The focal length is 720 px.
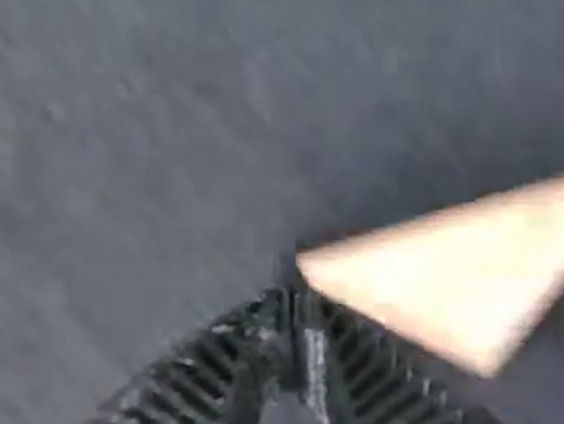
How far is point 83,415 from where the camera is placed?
13.8cm

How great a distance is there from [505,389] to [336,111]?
0.06 metres

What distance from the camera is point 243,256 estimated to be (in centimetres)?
11.8

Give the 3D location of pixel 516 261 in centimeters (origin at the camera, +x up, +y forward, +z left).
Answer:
(-0.8, 11.0, -3.6)

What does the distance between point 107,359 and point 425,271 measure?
59mm

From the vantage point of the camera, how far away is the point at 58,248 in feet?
0.40

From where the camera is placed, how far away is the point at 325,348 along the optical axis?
11.2cm

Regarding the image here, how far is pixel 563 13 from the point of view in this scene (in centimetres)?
9.5

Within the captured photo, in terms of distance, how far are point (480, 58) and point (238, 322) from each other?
0.06 meters

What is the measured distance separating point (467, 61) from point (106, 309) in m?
0.07

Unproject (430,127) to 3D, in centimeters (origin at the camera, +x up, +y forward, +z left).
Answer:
(1.2, 10.4, -2.2)

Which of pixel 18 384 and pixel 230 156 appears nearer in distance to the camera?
pixel 230 156

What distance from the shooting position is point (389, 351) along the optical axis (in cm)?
11.0

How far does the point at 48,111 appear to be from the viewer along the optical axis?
109 millimetres

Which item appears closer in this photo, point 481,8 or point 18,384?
point 481,8

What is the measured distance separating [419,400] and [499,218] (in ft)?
0.10

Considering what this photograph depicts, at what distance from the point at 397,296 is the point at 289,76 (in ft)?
0.13

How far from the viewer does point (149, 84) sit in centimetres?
10.6

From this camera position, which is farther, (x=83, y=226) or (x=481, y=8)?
(x=83, y=226)

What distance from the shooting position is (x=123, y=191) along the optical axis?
0.11m

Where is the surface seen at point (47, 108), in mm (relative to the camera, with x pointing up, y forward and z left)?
(15, 109, 34)
